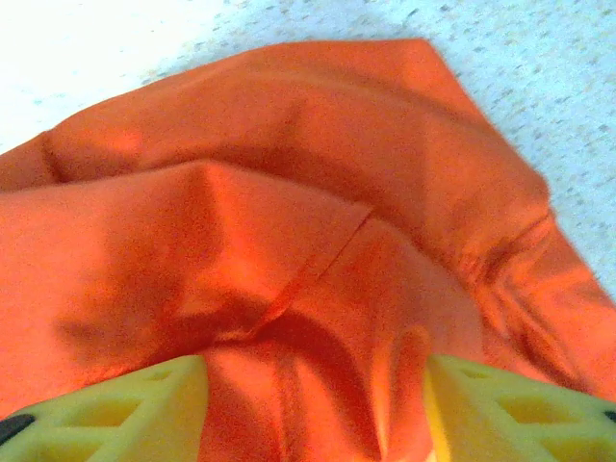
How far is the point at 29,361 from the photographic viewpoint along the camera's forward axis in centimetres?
10.5

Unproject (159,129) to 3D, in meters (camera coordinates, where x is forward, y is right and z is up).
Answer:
(0.155, -0.062, 0.043)

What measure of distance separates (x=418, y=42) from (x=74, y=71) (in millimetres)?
187

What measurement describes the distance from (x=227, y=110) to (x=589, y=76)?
19.9cm

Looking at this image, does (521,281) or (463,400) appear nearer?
(463,400)

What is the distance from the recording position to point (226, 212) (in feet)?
0.434

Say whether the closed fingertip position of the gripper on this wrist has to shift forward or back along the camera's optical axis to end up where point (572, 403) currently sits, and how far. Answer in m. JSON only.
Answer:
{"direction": "back", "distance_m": 0.028}

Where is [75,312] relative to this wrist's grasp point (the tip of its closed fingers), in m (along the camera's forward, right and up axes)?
(0.018, -0.071, 0.012)

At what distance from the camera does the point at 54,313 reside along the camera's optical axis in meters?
0.109

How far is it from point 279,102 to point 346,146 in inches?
1.41

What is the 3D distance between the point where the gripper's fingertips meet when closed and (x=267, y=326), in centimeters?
4.6

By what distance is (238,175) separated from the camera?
0.132 m

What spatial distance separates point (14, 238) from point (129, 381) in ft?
0.235

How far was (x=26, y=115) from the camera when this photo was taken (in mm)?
201

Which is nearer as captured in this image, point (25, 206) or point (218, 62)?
point (25, 206)

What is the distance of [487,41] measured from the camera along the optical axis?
0.679ft

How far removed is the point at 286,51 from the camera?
18.6 cm

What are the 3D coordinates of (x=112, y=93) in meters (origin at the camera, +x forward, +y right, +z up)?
(0.202, -0.107, 0.076)

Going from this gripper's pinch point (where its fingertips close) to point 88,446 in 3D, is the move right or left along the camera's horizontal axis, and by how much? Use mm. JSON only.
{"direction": "left", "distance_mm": 36}

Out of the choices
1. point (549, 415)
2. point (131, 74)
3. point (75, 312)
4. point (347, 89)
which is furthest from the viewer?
point (131, 74)

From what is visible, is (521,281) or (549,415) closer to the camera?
(549,415)

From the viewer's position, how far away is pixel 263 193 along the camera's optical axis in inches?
5.23

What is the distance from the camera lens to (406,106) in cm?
18.3

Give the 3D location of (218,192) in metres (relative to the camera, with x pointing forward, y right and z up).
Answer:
(0.132, -0.032, 0.015)

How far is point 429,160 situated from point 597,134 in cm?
10.6

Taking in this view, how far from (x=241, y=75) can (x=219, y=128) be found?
0.029 metres

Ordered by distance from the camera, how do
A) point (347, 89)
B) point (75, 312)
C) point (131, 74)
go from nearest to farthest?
1. point (75, 312)
2. point (347, 89)
3. point (131, 74)
